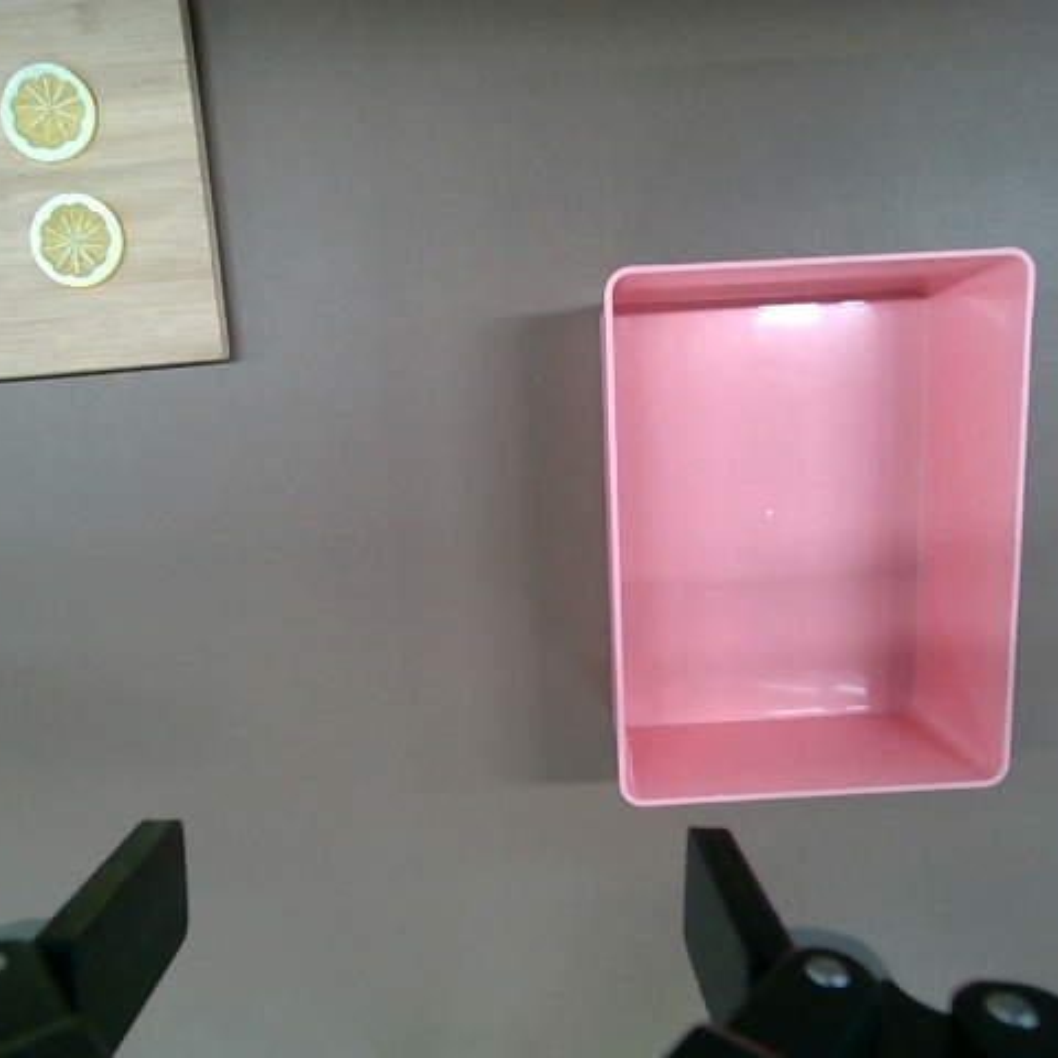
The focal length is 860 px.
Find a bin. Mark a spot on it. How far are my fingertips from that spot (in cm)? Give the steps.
Where the fingertips would meet: at (443, 843), depth ≈ 16.4 cm
Bin: at (990, 508), depth ≈ 52.0 cm
Forward = object depth − fingertip depth = 52.0 − 16.4 = 35.6 cm
Right of the fingertips ≈ 31.2 cm
Down from the fingertips ≈ -7.5 cm
Distance = √(forward² + right² + down²) = √(35.6² + 31.2² + (-7.5)²) = 47.9 cm
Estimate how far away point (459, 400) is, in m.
0.581
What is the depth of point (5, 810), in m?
0.630
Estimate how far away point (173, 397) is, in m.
0.581
